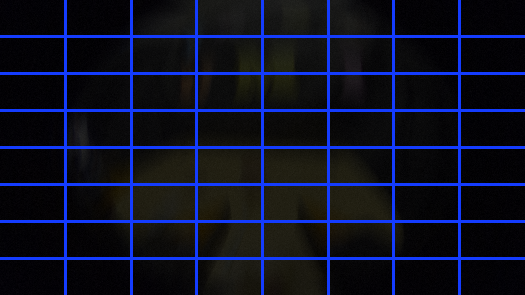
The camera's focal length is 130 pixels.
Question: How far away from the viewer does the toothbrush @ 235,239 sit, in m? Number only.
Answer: 0.216

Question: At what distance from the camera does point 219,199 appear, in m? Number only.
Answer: 0.352

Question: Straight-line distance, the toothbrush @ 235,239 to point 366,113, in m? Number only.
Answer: 0.799

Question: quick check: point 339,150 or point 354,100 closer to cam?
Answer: point 354,100

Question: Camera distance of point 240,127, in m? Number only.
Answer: 0.738

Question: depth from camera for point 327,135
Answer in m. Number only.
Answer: 0.640

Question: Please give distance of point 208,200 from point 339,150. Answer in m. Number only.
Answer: 0.696

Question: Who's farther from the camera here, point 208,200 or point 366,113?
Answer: point 366,113

